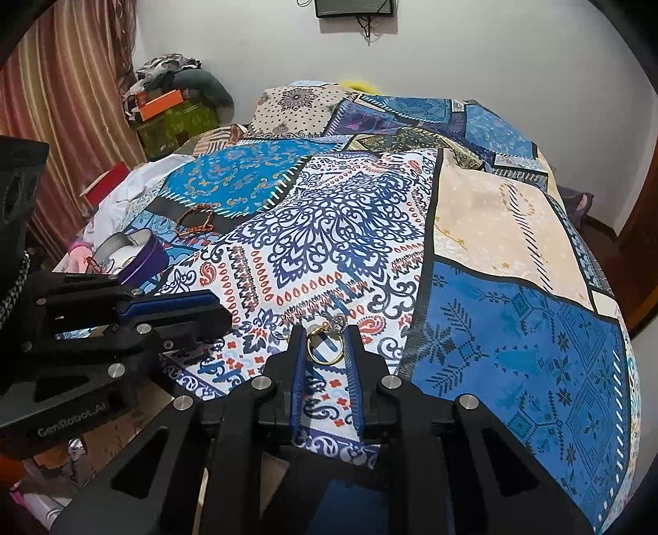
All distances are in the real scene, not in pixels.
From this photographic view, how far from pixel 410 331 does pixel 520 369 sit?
0.068 metres

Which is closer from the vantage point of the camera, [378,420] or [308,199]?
[378,420]

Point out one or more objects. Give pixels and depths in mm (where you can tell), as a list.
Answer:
- patterned bedspread (513, 329): 112 mm
- gold ring (324, 348)

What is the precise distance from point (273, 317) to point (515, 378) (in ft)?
0.442

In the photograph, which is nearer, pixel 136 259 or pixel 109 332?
pixel 109 332

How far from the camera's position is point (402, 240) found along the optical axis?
162 mm

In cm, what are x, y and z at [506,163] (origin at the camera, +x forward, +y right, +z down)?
(38.3, 38.3, -22.4)

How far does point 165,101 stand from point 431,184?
1.623 metres

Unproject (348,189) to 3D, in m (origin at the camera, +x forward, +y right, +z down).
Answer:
(0.189, 0.021, -0.064)

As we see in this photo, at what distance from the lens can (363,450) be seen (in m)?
0.072

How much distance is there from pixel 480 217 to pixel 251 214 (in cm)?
23.2

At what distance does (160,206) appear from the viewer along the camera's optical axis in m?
0.284

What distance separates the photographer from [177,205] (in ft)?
0.941

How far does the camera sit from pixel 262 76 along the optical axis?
1.222 meters

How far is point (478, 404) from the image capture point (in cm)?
6.0

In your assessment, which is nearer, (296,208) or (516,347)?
(516,347)

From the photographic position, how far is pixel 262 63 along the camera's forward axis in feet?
3.753

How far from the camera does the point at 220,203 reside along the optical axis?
0.289 metres
